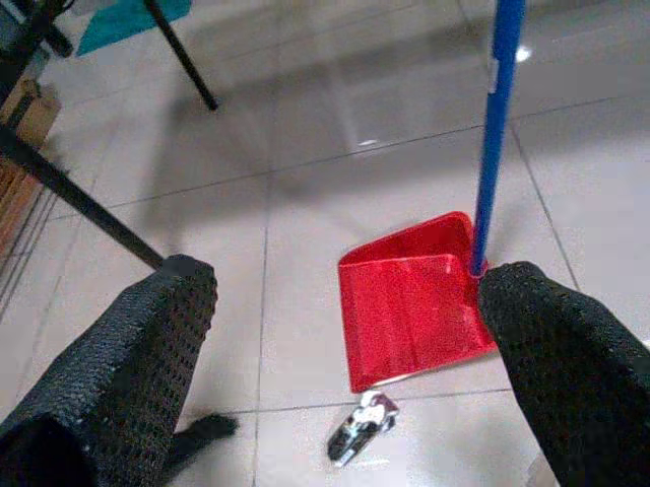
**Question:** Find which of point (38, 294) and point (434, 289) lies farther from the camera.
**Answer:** point (38, 294)

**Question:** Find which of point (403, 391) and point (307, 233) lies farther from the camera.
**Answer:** point (307, 233)

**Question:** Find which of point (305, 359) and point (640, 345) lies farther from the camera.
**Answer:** point (305, 359)

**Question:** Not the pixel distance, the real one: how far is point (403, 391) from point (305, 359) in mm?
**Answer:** 181

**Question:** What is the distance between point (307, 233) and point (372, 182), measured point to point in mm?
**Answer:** 181

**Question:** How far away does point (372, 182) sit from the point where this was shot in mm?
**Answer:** 893

